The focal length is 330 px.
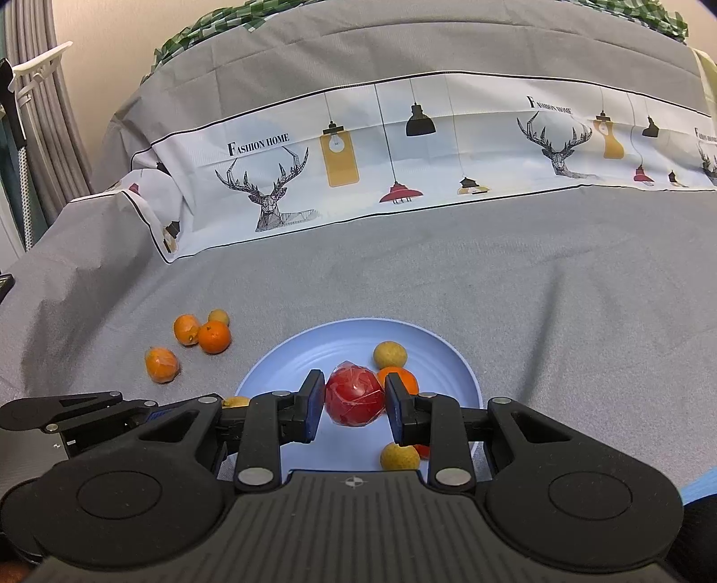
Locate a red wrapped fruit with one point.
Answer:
[353,398]

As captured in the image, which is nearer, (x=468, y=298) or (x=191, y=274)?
(x=468, y=298)

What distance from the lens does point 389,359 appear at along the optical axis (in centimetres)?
28.3

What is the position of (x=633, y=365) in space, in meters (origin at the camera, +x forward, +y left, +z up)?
(0.230, -0.263, -0.061)

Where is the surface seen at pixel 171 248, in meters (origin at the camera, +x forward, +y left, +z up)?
(0.596, 0.361, 0.103)

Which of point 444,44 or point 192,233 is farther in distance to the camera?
point 192,233

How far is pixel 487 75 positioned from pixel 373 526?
28.38 inches

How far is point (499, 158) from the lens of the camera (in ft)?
1.95

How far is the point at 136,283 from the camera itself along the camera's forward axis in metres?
0.49

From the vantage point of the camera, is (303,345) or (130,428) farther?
(303,345)

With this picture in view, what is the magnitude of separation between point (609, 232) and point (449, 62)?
42.7 cm

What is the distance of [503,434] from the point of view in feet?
0.23

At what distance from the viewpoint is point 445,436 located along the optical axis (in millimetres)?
74

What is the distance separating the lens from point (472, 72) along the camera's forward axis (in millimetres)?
516

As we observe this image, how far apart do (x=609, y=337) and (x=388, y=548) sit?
0.34 metres

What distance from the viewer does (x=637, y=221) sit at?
1.357 feet

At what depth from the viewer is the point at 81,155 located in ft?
2.51
